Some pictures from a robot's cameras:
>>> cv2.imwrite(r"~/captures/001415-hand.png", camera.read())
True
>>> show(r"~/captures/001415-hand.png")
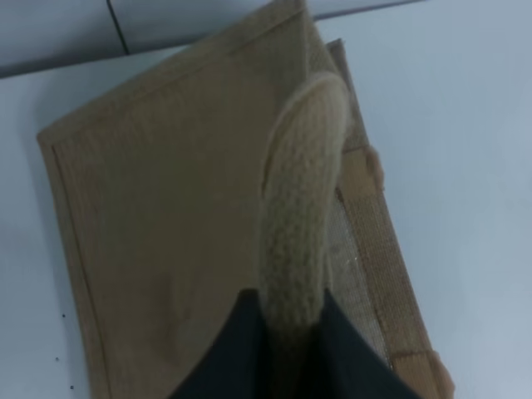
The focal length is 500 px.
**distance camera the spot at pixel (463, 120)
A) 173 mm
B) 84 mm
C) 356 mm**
C

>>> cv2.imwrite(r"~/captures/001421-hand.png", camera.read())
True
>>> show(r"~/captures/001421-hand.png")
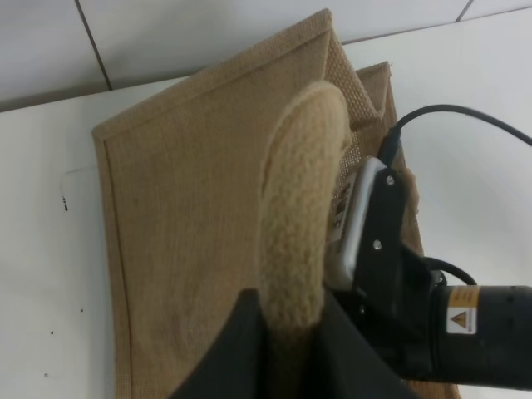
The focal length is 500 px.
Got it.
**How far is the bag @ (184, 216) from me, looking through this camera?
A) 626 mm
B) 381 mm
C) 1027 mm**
B

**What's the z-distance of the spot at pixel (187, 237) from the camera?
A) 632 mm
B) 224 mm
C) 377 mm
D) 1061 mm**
C

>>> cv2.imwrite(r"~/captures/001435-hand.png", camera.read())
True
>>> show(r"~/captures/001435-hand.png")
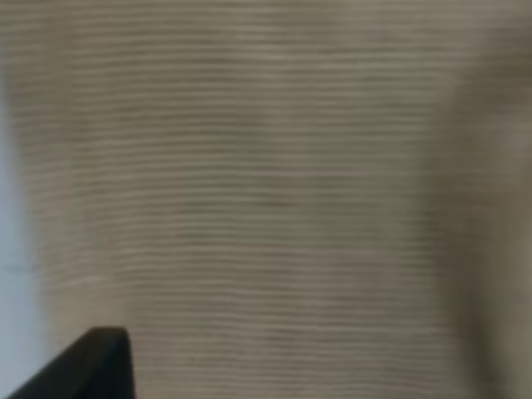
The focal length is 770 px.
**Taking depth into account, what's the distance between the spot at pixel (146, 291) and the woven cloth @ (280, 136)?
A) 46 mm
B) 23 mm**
A

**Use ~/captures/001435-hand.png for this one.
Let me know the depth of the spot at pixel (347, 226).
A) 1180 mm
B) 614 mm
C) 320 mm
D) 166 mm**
D

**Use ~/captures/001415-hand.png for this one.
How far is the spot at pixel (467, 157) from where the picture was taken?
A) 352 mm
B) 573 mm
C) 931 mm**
A

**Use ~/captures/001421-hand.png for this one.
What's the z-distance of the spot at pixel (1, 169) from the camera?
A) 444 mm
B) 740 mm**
A

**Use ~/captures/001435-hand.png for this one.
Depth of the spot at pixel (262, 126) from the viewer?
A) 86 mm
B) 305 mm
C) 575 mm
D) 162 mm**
D

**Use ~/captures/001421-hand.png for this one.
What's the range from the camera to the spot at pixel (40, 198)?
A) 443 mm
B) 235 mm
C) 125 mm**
A

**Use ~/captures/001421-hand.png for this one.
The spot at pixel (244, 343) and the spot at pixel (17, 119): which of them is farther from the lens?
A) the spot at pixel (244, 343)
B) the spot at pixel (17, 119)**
B

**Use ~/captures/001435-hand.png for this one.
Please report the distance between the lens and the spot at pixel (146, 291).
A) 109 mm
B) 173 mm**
B

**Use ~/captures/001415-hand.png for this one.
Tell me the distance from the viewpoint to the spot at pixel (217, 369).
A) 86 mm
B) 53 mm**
A

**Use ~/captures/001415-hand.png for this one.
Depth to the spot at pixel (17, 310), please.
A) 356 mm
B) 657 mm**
A

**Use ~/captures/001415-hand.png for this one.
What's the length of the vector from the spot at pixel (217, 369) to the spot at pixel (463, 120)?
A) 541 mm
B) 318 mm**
B

